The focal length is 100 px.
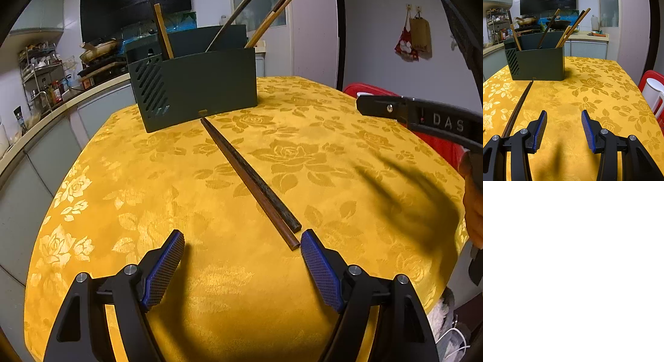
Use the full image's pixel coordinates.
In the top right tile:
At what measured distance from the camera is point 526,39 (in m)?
0.283

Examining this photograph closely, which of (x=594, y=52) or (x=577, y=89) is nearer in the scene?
(x=577, y=89)

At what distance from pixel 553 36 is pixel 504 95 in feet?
0.823

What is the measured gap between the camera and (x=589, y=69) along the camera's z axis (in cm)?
41.9

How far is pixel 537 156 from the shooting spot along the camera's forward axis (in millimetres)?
130

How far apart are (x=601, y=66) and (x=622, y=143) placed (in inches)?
17.34

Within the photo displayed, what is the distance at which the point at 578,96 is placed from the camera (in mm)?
269

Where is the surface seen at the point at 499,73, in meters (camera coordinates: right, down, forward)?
(-0.376, -0.088, 0.393)

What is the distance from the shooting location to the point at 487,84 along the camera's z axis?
305 millimetres

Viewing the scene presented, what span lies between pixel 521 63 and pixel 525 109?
0.560 ft

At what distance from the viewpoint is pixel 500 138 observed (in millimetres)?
59

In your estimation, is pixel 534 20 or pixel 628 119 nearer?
pixel 628 119

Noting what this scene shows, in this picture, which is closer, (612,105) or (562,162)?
(562,162)

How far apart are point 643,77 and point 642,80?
23 millimetres

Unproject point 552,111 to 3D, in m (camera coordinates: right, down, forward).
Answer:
(-0.049, 0.049, 0.220)

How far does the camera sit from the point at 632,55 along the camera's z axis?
0.692m

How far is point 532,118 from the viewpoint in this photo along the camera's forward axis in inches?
7.83
